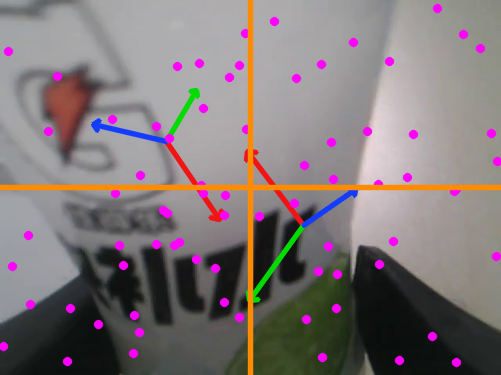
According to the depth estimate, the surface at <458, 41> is 361 millimeters from the camera.
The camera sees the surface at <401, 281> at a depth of 83 millimeters.
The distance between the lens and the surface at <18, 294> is 174 millimeters.
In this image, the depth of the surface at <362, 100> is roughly 280 millimeters.
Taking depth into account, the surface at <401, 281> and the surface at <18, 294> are 167 millimeters apart.
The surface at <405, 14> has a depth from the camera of 434 millimeters.
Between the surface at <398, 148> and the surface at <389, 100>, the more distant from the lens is the surface at <389, 100>.
